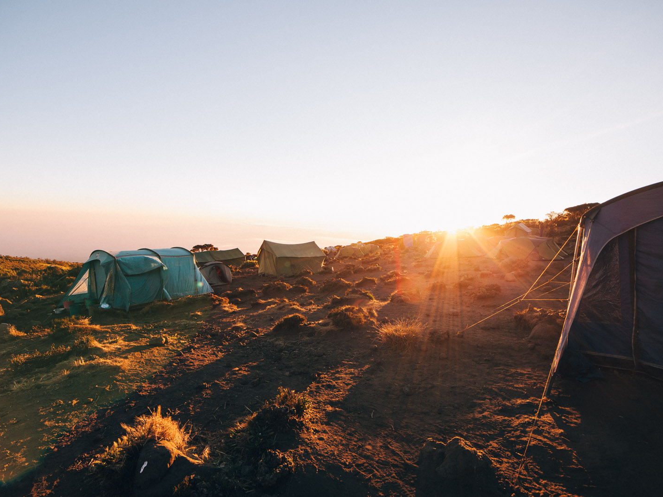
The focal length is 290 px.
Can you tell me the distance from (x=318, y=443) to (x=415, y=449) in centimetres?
130

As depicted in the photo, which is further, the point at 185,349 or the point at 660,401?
the point at 185,349

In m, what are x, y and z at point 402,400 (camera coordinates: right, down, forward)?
(1.27, 2.70, 5.07)

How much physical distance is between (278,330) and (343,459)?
598cm

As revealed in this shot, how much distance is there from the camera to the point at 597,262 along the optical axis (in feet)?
18.1

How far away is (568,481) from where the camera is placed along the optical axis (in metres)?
3.17

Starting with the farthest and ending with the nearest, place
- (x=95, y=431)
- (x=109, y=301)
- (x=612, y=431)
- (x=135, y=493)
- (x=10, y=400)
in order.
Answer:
(x=109, y=301), (x=10, y=400), (x=95, y=431), (x=612, y=431), (x=135, y=493)

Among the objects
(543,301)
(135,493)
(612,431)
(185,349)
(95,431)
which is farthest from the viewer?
(543,301)

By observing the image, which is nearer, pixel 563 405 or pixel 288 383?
pixel 563 405

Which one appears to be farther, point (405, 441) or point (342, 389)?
point (342, 389)

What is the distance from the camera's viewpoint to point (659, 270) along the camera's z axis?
4.80 m

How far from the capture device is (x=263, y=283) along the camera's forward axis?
20.2 meters

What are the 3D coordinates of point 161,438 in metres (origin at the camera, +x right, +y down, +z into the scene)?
(-2.14, 2.41, 3.69)

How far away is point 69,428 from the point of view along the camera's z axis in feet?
15.3

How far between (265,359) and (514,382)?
540 centimetres

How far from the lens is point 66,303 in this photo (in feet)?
41.2

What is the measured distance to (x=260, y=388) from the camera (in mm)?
5688

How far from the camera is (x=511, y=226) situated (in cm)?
2866

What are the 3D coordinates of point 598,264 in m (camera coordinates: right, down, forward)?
(5.27, 0.33, 5.55)

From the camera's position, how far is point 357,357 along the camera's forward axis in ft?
23.2

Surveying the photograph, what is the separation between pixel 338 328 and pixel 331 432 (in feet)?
15.9

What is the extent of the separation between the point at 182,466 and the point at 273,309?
9217 mm

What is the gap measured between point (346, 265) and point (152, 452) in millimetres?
24239
